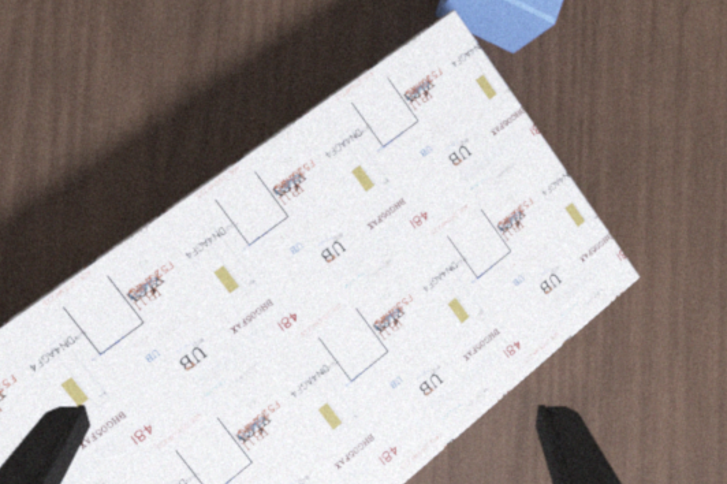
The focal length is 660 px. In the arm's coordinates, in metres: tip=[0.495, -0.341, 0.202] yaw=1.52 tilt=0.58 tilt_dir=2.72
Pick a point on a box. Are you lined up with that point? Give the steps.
Box: at (290, 323)
Going straight down, the gripper lands at: (260, 335)
Gap right in the picture ≈ 0.010 m
Gap up in the picture ≈ 0.004 m
Picture right, in the arm's axes = (cos(yaw), sin(yaw)) = (cos(1.52), sin(1.52)) = (0.051, 0.999)
Picture up, in the arm's axes = (-sin(yaw), cos(yaw)) = (-0.999, 0.051)
Move = gap right · picture right + gap up · picture up = 0.010 · (0.051, 0.999) + 0.004 · (-0.999, 0.051) = (-0.003, 0.010) m
Goal = tip + move = (0.495, -0.341) + (-0.003, 0.010) = (0.492, -0.331) m
Distance to move = √((-0.003)² + 0.010²) = 0.010 m
Lined up (within 0.02 m)? 0.010 < 0.02, so yes
